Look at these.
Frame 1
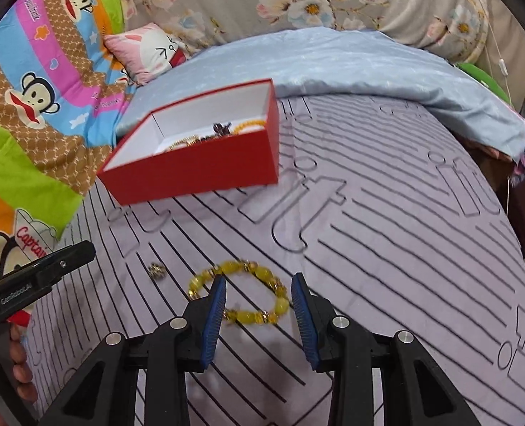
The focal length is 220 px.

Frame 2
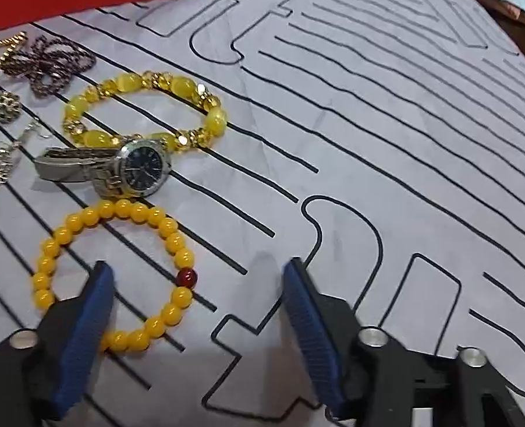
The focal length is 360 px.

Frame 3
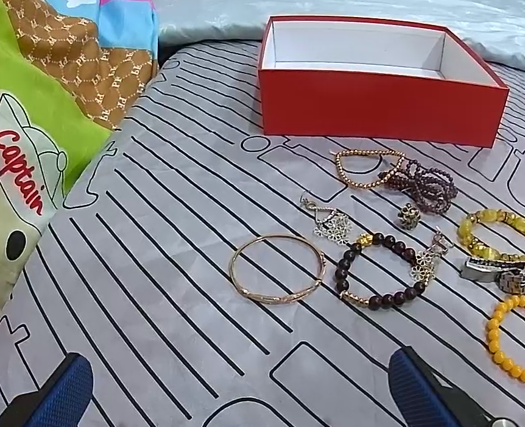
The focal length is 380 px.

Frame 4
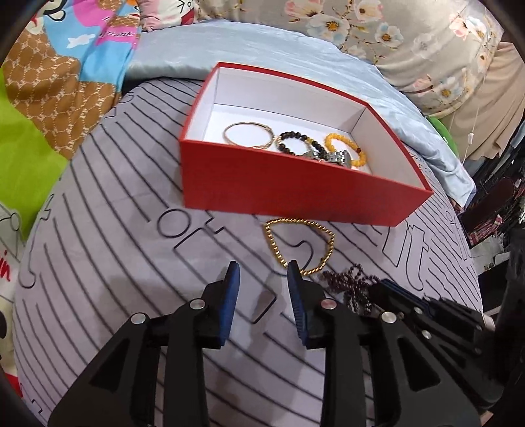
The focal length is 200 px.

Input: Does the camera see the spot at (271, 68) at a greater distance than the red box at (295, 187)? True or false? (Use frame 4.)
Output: true
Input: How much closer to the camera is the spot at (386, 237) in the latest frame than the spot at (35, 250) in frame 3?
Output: 0.072 m
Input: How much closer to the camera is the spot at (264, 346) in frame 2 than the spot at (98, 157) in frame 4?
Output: 0.028 m
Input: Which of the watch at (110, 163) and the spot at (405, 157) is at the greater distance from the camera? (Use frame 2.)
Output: the spot at (405, 157)
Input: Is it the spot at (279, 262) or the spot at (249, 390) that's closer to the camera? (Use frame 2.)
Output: the spot at (249, 390)
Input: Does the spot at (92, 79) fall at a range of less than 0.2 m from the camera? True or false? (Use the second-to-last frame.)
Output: false
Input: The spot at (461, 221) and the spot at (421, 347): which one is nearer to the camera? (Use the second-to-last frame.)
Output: the spot at (421, 347)
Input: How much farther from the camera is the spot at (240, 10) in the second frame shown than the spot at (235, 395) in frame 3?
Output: 0.037 m
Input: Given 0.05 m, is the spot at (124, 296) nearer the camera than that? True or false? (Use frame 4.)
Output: false
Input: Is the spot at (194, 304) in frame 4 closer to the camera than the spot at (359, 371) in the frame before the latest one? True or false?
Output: true
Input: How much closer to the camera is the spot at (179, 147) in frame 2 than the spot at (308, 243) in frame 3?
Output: 0.093 m
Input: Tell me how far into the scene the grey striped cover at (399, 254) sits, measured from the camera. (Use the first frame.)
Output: 0.156 m
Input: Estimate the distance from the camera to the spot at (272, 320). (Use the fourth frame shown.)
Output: 0.123 m
